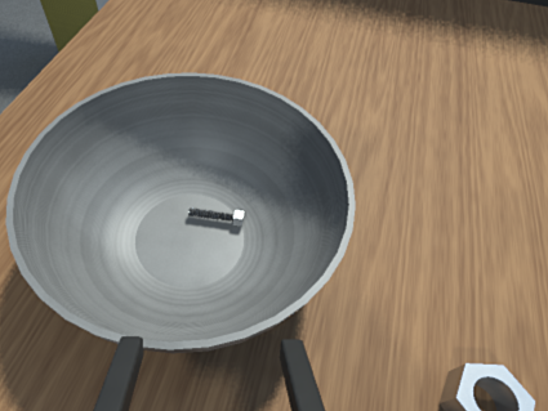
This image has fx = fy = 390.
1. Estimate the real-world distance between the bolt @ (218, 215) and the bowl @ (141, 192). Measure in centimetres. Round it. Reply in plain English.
Measured point to point, the bolt @ (218, 215) and the bowl @ (141, 192) are 6 cm apart.
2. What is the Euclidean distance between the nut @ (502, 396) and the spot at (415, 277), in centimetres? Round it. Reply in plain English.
The spot at (415, 277) lies at a distance from the nut @ (502, 396) of about 7 cm.
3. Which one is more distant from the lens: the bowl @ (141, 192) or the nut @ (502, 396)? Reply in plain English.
Depth comparison of the bowl @ (141, 192) and the nut @ (502, 396): the farther is the bowl.
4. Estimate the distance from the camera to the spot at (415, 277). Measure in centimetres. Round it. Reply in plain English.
From the viewpoint of this photo, the spot at (415, 277) is 25 cm away.
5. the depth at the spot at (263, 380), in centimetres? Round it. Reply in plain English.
Along the camera's viewing axis, the spot at (263, 380) is 20 cm out.
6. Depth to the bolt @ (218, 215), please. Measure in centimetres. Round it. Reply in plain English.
The camera sees the bolt @ (218, 215) at a depth of 24 cm.
